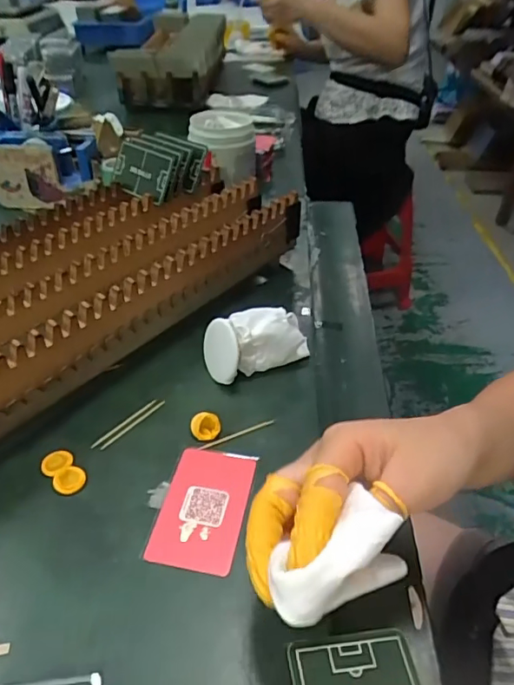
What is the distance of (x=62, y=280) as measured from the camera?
0.412 metres

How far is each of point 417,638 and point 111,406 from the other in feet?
0.860

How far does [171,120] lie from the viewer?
3.421ft

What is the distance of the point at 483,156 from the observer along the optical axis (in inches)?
99.29

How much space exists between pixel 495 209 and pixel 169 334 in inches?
87.62

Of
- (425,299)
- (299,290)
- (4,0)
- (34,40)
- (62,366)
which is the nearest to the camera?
(62,366)

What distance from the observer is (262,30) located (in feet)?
4.539

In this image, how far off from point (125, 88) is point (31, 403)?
0.846 m

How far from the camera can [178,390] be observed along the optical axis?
0.416 meters

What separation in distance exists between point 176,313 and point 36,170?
31.0 centimetres

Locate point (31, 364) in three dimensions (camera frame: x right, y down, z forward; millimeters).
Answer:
(-156, 15, 352)

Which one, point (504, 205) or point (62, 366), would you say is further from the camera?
point (504, 205)

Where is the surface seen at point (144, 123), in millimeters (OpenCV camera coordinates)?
(-233, -453, 1048)

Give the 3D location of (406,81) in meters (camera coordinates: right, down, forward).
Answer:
(0.383, -0.666, 1.294)

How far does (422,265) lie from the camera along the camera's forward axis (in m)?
1.934

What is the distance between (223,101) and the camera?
0.994 meters

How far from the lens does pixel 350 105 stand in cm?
128.4

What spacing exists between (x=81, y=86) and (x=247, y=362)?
958 mm

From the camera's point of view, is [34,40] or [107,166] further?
[34,40]

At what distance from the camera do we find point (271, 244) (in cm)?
51.4

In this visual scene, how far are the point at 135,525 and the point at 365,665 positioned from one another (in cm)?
17.1

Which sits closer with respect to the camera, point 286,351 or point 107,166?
point 286,351

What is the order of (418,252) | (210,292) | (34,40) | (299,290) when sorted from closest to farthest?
(210,292)
(299,290)
(34,40)
(418,252)
